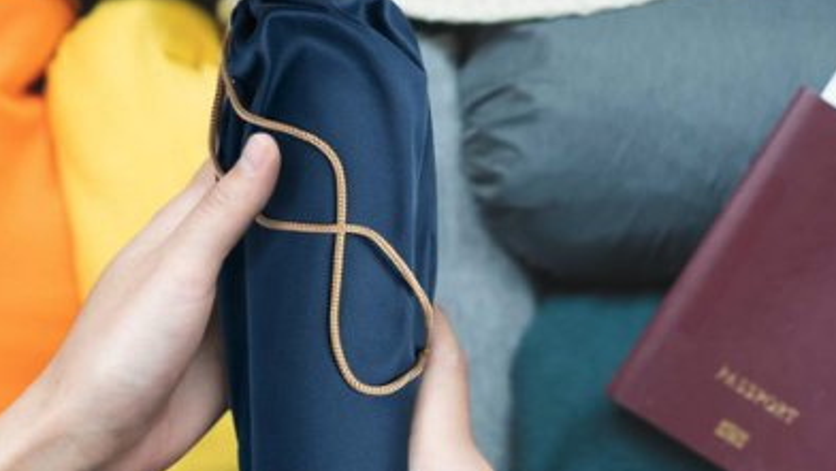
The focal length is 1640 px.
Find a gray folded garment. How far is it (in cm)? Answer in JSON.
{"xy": [647, 118], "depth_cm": 62.3}
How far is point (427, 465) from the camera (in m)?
0.520
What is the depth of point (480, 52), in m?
0.650
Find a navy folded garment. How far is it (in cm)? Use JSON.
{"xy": [297, 280], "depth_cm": 51.4}
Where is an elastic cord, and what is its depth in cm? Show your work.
Position in the image: (325, 226)
Opposite edges: (224, 65), (412, 380)
Span in the image = √((412 − 224)² + (380 − 65)²) = 367 px
Real span ≈ 11.4 cm
Distance = focal length × real span ÷ span in the image = 1640 × 11.4 ÷ 367 = 50.9 cm
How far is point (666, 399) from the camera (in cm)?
63.0
